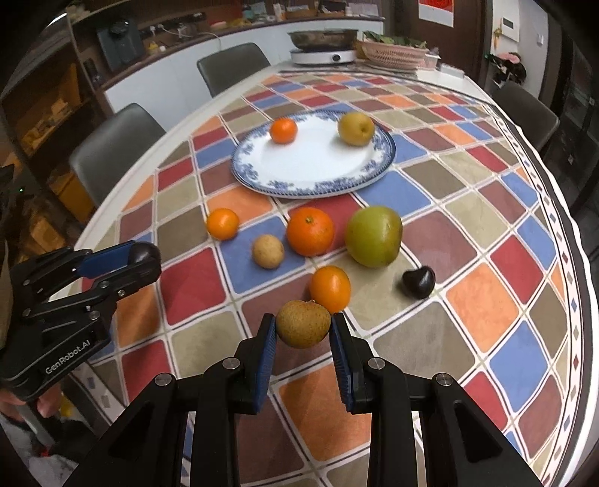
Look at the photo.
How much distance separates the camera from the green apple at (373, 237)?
15.9 centimeters

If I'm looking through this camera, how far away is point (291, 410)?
13.8 centimeters

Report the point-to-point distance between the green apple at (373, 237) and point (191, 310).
16.6 centimeters

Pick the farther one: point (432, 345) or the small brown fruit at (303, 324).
point (432, 345)

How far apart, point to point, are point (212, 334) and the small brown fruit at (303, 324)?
10.6 centimeters

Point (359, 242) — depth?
16.6 centimeters

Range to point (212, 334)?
17.5 centimeters

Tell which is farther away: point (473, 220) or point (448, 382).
point (473, 220)

